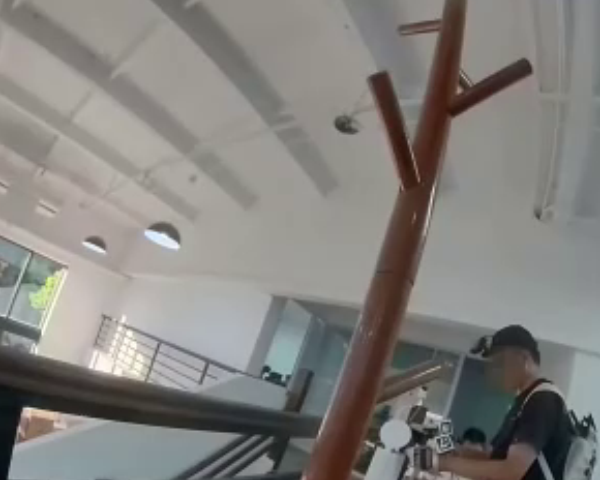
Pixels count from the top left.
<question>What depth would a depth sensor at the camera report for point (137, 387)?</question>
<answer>Point (137, 387) sits about 0.49 m away.</answer>
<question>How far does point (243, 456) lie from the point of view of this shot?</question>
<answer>2.56 m.</answer>
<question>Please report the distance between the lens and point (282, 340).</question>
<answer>It's roughly 4.45 m from the lens.</answer>
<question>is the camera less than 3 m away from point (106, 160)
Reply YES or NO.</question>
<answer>NO.</answer>
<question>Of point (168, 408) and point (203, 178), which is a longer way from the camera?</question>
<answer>My answer is point (203, 178).</answer>
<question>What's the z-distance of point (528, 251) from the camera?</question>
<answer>2.81 m or so.</answer>
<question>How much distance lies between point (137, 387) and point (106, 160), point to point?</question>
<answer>approx 4.97 m</answer>
